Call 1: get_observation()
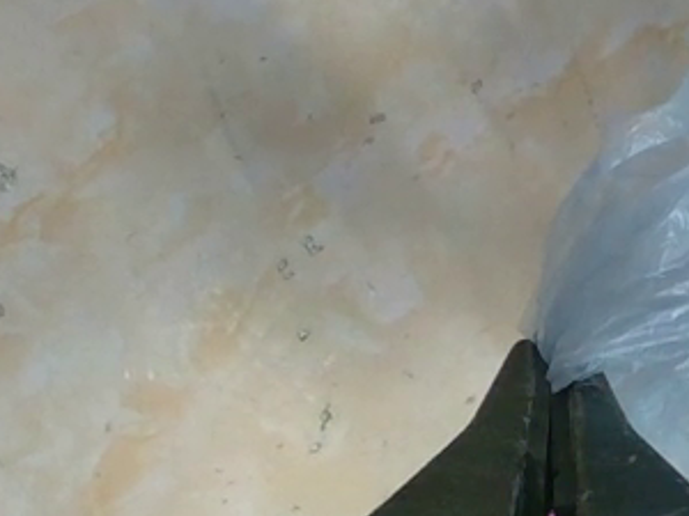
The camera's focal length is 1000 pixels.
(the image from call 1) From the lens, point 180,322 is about 200 mm away.
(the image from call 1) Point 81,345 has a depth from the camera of 196 mm.
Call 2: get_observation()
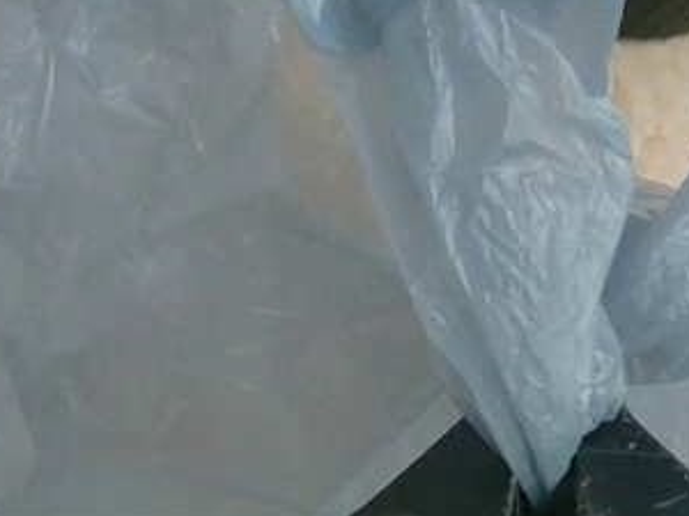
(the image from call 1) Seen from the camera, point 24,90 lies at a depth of 179 mm.
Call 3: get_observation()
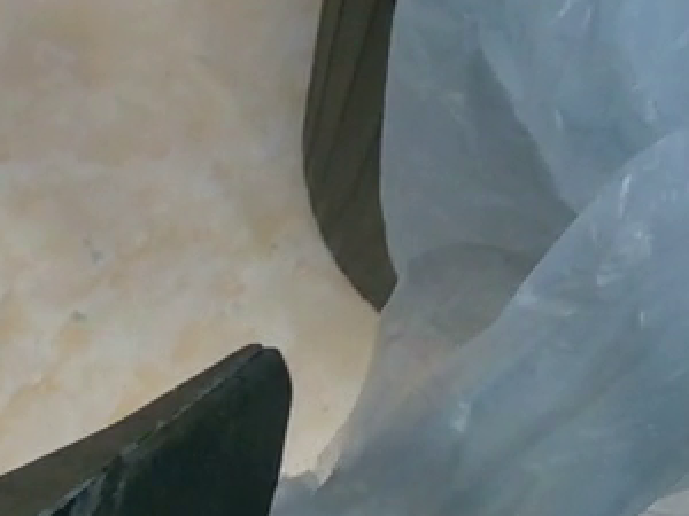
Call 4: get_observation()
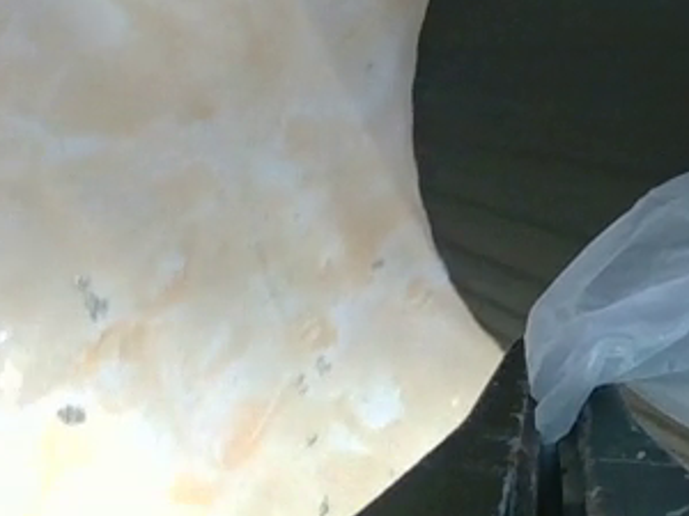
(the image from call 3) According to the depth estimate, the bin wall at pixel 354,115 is 278 mm from the camera.
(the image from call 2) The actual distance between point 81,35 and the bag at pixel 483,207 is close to 156 mm.
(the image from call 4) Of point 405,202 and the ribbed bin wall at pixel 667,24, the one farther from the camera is point 405,202.
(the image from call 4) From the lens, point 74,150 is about 220 mm away.
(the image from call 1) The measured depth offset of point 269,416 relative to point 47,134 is 30 mm.
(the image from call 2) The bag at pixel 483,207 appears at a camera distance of 104 mm.
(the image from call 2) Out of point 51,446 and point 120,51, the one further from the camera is point 51,446.
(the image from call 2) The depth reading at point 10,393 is 287 mm.
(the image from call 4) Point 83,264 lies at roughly 225 mm from the camera.
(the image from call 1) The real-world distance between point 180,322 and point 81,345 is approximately 18 mm.
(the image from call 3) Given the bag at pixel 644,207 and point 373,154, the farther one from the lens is point 373,154.
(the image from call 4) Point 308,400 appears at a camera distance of 254 mm.
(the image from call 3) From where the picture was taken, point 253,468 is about 133 mm away.
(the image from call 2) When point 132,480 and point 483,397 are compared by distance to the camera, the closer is point 483,397.
